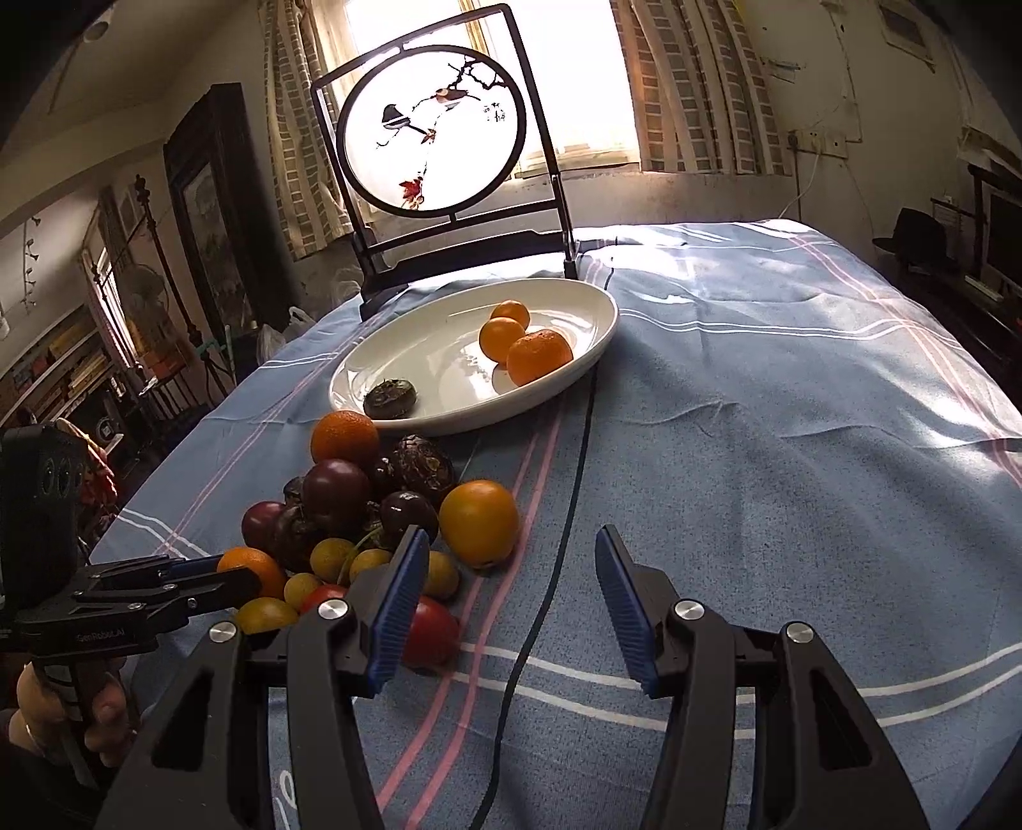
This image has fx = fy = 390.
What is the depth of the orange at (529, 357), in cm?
26.4
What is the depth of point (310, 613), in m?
0.07
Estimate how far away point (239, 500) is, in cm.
27.1
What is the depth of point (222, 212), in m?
1.14
